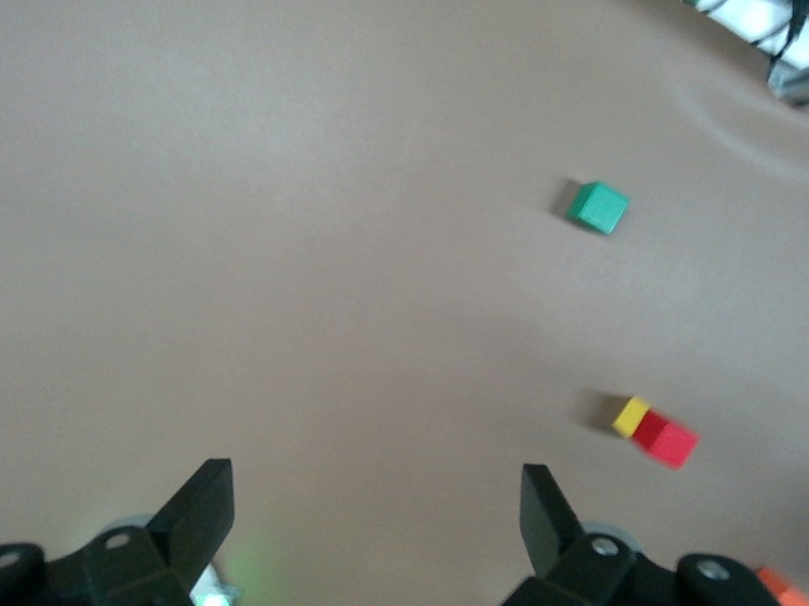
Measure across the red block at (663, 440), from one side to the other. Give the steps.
True size: about 5.1 cm
Opposite edges: (654, 457), (674, 422)
Size in pixels = sqrt((674 - 654)^2 + (457 - 422)^2) = 40 px
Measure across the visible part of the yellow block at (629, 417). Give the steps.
True size: about 5.7 cm
Opposite edges: (619, 433), (642, 400)
Size in pixels = sqrt((642 - 619)^2 + (433 - 400)^2) = 40 px
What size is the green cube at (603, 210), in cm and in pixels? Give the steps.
True size: about 5.8 cm
Opposite edges: (578, 195), (618, 219)
Size in pixels = sqrt((618 - 578)^2 + (219 - 195)^2) = 47 px
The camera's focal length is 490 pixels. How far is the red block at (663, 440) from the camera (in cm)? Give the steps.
Depth = focal length * true size / size in pixels = 490 * 5.1 / 40 = 62.5 cm
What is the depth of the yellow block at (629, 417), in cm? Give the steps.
Depth = focal length * true size / size in pixels = 490 * 5.7 / 40 = 69.8 cm
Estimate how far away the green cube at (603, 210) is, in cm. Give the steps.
Depth = focal length * true size / size in pixels = 490 * 5.8 / 47 = 60.5 cm
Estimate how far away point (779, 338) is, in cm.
69.6
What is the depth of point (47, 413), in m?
0.678
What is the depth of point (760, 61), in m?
0.623
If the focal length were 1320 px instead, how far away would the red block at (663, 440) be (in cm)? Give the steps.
Depth = focal length * true size / size in pixels = 1320 * 5.1 / 40 = 168.3 cm
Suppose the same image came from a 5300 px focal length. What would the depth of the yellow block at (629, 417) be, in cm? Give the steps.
Depth = focal length * true size / size in pixels = 5300 * 5.7 / 40 = 755.2 cm
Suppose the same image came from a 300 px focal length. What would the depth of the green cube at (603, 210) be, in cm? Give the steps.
Depth = focal length * true size / size in pixels = 300 * 5.8 / 47 = 37.0 cm
